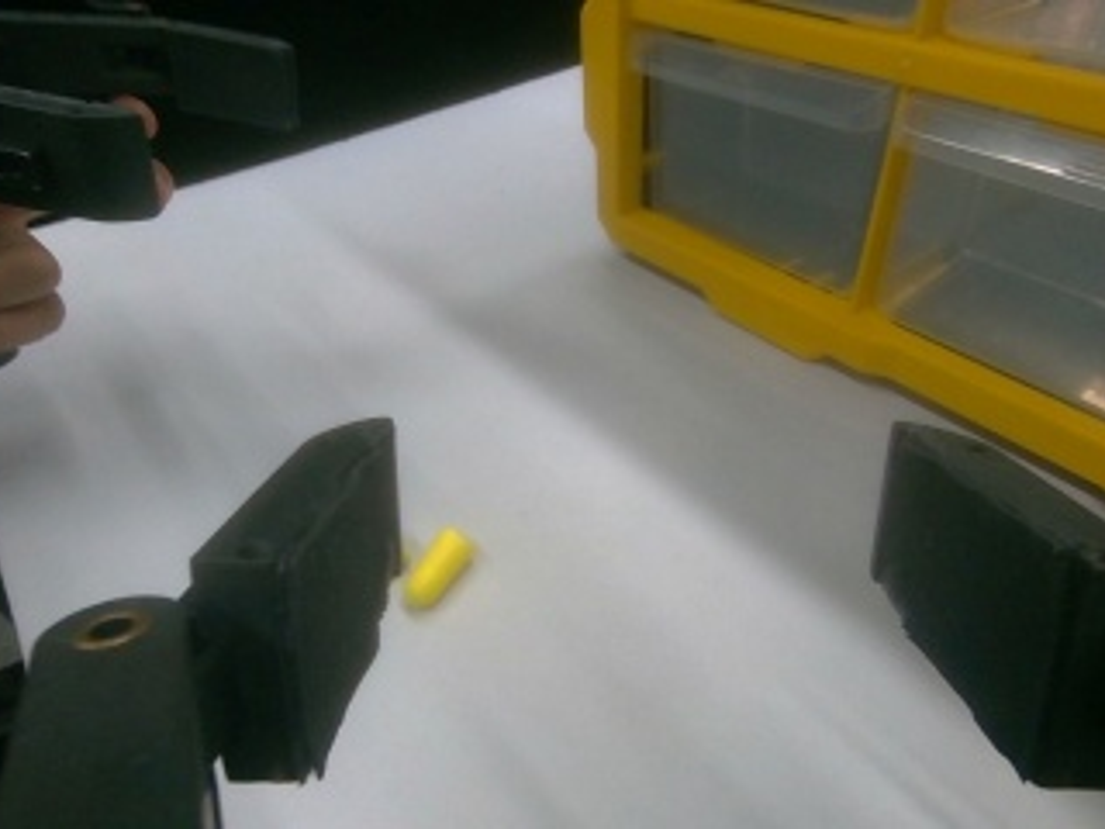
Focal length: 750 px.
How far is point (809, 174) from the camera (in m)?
0.279
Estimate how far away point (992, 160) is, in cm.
21.0
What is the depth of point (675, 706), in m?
0.196
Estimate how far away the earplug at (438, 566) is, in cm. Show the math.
Real span ≈ 2.7 cm
Edge pixels: (405, 606), (466, 535)
Span in the image = sqrt((466 - 405)^2 + (606 - 535)^2) = 94 px
Distance from the camera = focal length * real span / span in the image = 750 * 2.7 / 94 = 21.5 cm
